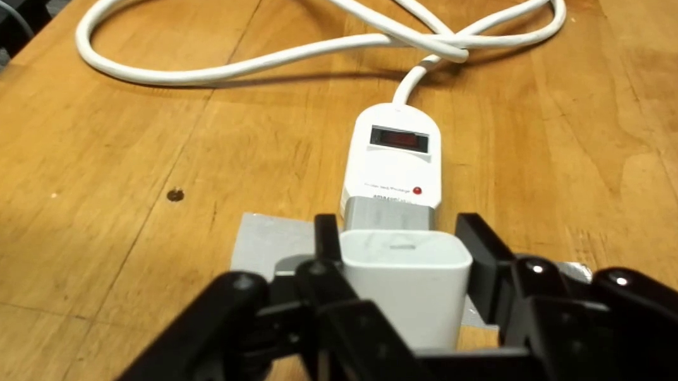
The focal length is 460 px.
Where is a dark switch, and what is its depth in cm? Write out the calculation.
Location: (400, 138)
Edges: (371, 134), (428, 143)
Span in the image = sqrt((428 - 371)^2 + (143 - 134)^2) = 58 px
Real span ≈ 3.2 cm
Depth = focal length * real span / span in the image = 460 * 3.2 / 58 = 25.4 cm
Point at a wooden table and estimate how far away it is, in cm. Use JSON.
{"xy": [79, 183], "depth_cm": 26.5}
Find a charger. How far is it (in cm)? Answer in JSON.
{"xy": [410, 278], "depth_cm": 14.9}
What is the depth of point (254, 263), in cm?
24.1
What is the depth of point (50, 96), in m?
0.308
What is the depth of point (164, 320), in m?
0.218
